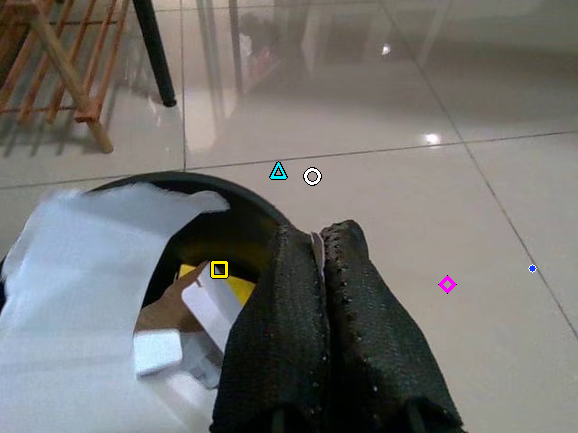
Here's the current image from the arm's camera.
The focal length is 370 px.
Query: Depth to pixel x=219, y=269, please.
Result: 16.7 in
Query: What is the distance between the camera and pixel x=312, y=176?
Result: 26.3 in
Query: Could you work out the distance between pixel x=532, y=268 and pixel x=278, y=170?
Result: 17.8 in
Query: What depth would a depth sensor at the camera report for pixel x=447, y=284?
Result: 22.0 in
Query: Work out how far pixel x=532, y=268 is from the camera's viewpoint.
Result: 22.8 in
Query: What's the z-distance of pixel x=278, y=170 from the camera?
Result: 26.5 in
